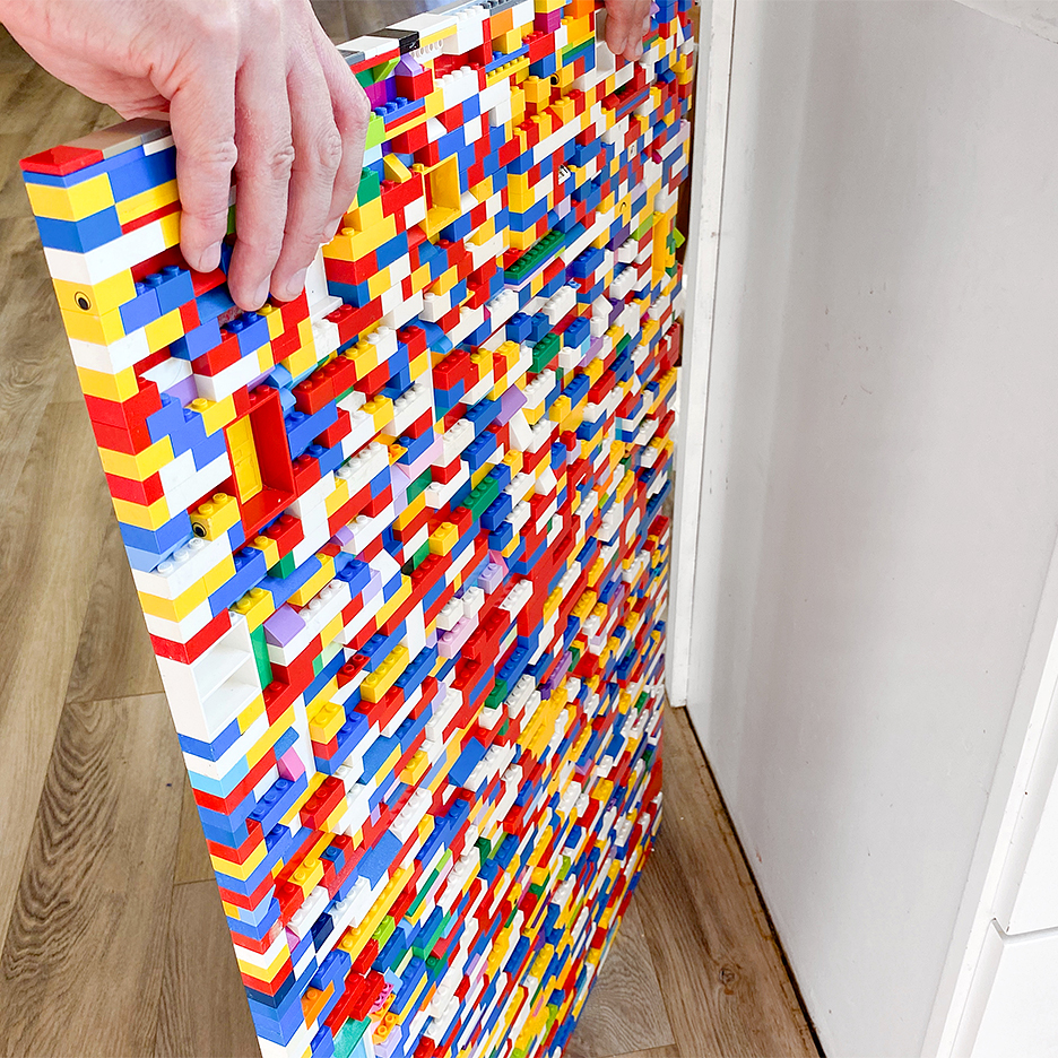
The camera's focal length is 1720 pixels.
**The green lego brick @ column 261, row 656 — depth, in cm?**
I'd say 56.8 cm.

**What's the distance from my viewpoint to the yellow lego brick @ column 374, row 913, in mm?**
Roughly 678 mm.

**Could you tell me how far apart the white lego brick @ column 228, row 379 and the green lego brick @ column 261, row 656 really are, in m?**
Best guess: 0.103 m.

